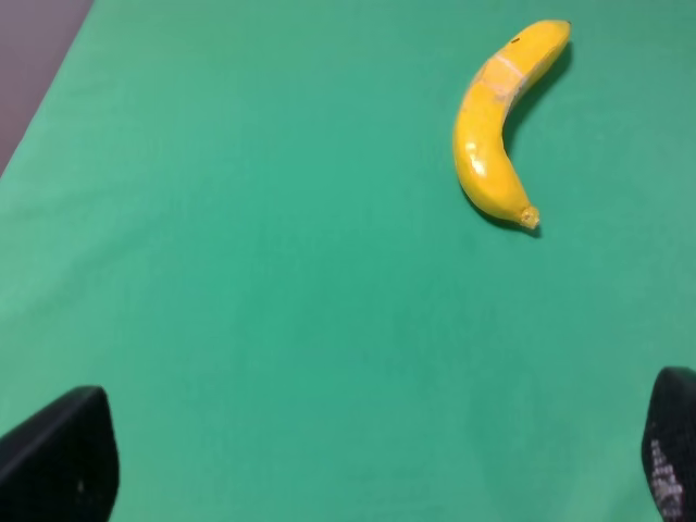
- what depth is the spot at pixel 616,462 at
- 36.8 cm.
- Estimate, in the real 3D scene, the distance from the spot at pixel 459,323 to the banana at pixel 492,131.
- 13.2 cm.
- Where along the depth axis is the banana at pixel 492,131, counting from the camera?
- 44.2 cm.
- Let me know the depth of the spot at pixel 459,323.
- 41.0 cm.
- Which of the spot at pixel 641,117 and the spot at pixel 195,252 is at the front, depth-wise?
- The spot at pixel 195,252.
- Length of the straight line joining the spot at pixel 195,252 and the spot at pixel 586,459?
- 26.5 cm.
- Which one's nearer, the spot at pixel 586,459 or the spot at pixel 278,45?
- The spot at pixel 586,459.
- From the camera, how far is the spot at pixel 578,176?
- 47.5 cm.
